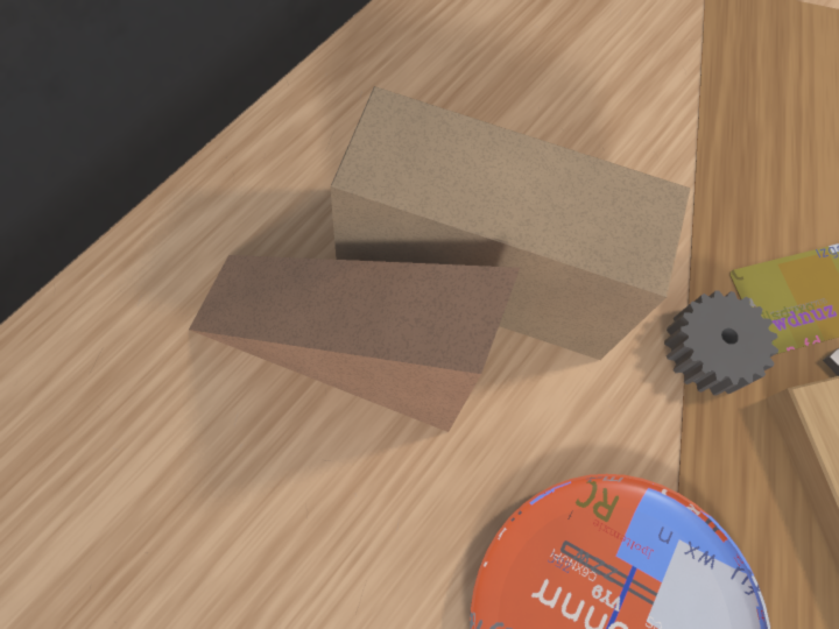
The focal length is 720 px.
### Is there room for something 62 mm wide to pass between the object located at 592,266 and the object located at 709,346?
No.

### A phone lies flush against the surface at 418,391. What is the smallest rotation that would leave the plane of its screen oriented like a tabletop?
90 degrees.

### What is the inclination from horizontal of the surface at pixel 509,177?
0 degrees.

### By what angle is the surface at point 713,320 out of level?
0 degrees.

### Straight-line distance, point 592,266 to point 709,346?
109 mm.

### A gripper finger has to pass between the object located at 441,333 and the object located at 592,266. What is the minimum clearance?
13 mm.

